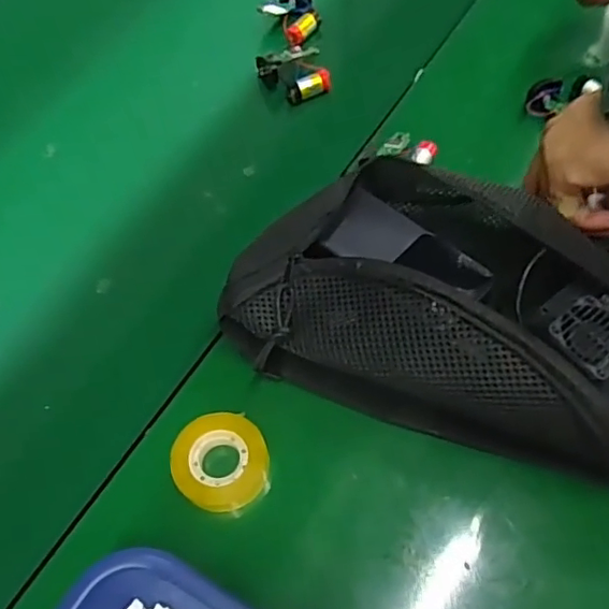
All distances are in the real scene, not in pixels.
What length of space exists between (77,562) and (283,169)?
1.132ft

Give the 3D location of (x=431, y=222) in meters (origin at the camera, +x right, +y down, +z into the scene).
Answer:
(0.093, -0.056, 0.470)

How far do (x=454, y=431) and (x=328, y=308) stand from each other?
109 mm

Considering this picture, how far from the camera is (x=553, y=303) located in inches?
14.15

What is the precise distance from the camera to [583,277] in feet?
1.18

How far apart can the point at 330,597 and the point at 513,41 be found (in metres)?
0.49

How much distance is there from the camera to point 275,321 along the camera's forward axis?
38.5cm

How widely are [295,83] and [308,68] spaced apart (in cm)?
2.3

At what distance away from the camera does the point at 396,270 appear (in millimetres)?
371

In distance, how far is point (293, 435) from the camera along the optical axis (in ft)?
1.32

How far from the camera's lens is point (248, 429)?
369 millimetres

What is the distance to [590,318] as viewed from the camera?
0.34 metres

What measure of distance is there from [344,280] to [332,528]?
0.518ft

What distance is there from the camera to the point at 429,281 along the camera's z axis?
1.185 ft

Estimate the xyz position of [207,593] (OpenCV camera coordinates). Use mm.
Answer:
(-51, 153, 303)

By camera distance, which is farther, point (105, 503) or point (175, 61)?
point (175, 61)

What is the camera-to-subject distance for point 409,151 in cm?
49.2

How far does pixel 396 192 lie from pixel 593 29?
254 mm

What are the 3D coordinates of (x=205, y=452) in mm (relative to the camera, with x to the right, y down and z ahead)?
(-61, 92, 367)
